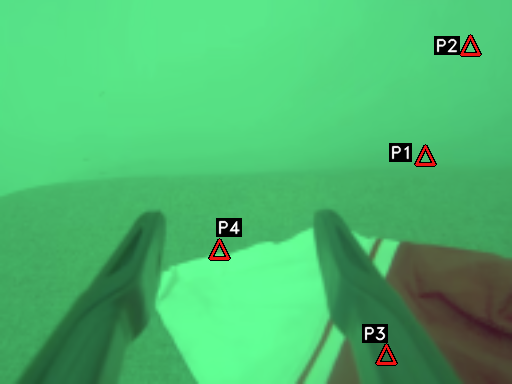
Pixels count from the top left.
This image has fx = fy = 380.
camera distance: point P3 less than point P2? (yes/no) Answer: Yes
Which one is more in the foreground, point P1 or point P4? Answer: The nearer one is point P4.
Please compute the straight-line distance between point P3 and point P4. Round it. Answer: Just about 24cm.
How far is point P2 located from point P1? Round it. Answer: Roughly 17cm.
